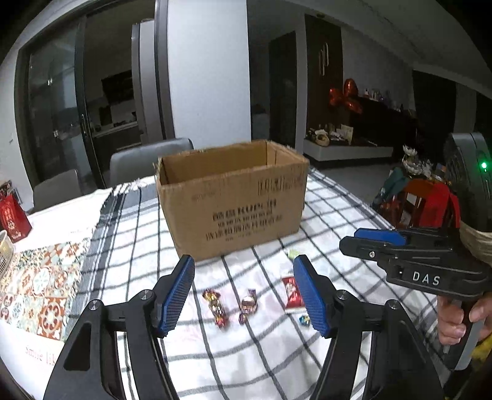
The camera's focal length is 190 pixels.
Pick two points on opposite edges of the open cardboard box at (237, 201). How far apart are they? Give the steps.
True size ≈ 20.5 cm
Edges: (226, 145), (247, 248)
Size in the image = √((247 − 226)² + (248 − 145)²) = 105 px
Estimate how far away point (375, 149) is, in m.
2.440
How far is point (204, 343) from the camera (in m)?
0.196
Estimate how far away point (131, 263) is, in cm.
30.6
